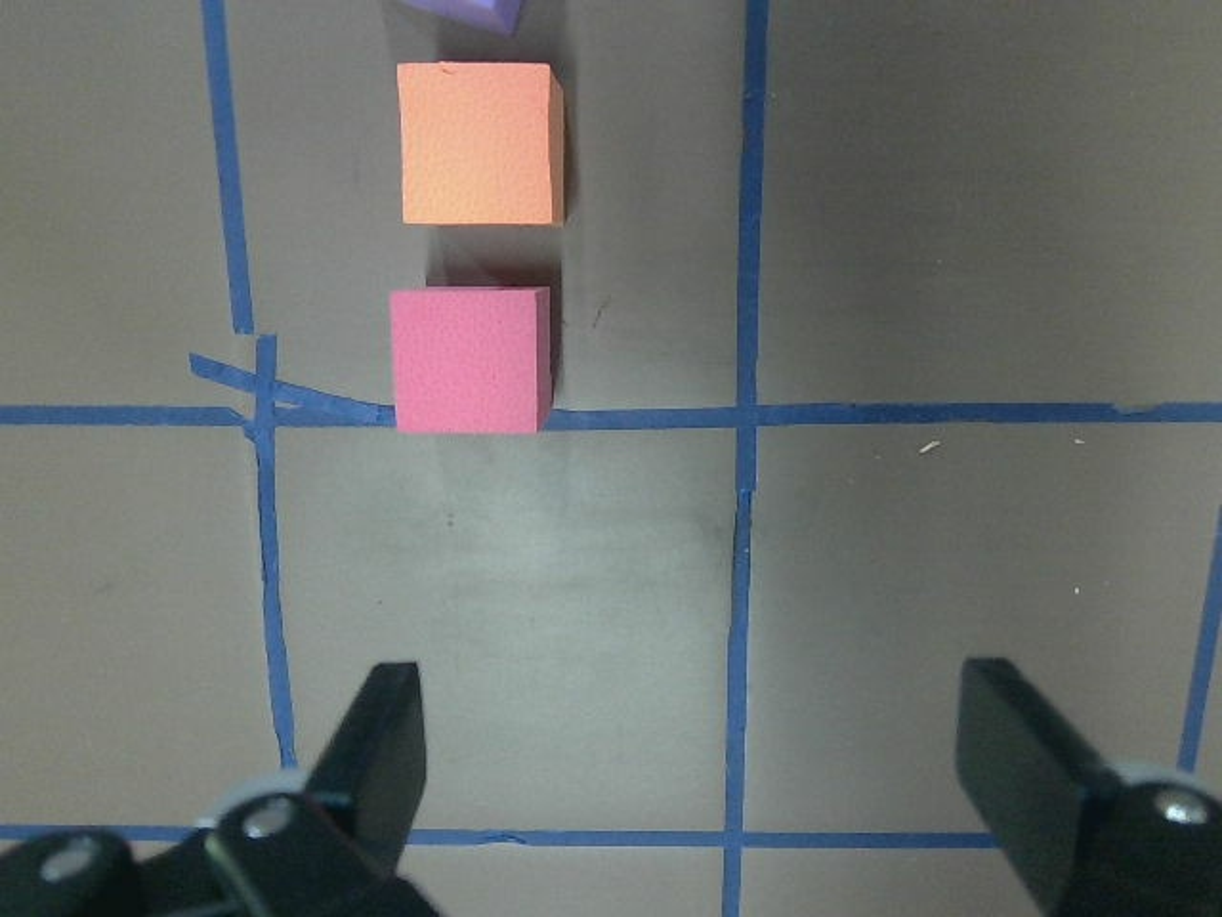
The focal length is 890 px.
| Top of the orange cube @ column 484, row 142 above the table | 6.3 cm |
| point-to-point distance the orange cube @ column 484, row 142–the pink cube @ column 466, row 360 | 8.6 cm |
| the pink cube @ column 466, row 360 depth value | 37.1 cm |
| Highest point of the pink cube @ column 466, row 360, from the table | 5.8 cm |
